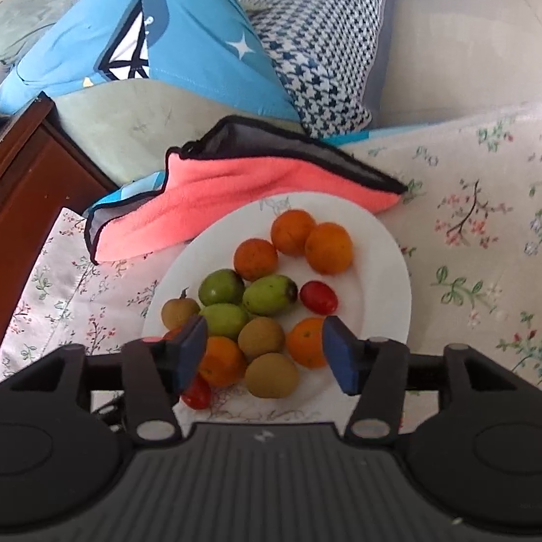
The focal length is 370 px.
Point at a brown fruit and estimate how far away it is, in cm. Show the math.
Position in the image: (272, 375)
Opposite edges: (244, 376), (299, 376)
Apparent span = 299 - 244 = 55 px
True span ≈ 3.2 cm
Depth = focal length * true span / apparent span = 370 * 3.2 / 55 = 21.5 cm
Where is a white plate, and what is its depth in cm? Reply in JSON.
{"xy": [385, 270], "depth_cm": 21.5}
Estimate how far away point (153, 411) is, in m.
0.062
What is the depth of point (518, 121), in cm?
23.3
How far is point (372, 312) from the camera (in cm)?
20.6
